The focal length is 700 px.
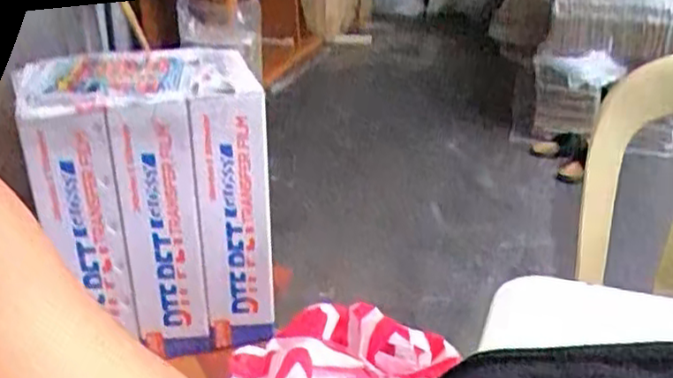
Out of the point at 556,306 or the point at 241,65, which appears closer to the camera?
the point at 556,306

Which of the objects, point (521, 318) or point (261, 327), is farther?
point (261, 327)

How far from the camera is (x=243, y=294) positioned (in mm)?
1667

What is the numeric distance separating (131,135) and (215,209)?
27.0cm

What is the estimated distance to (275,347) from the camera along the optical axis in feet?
4.660

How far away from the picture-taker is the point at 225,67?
154.4 cm

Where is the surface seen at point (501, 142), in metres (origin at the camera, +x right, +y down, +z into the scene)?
(0.652, -0.184, 2.784)

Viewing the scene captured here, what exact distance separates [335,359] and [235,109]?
53.6 cm

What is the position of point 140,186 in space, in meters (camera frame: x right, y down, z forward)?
(-0.403, -0.005, 1.447)

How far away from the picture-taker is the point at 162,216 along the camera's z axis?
4.921 ft

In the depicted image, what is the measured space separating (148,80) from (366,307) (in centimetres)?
66.5

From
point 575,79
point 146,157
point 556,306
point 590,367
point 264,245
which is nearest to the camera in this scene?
point 590,367

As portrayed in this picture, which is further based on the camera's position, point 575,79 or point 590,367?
point 575,79

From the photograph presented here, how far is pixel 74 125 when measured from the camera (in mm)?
1357

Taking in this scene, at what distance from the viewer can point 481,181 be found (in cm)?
292.3

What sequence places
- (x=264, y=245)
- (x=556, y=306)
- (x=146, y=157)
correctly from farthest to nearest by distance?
(x=264, y=245) → (x=146, y=157) → (x=556, y=306)

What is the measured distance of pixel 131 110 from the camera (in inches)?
53.39

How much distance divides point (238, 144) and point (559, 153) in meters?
1.712

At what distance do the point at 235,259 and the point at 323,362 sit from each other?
39.0 cm

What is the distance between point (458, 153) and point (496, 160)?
0.510 feet

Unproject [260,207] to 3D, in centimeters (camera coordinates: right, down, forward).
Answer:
(-17.2, 4.1, 159.6)

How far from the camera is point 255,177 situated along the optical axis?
5.049 ft

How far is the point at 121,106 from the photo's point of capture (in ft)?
4.429
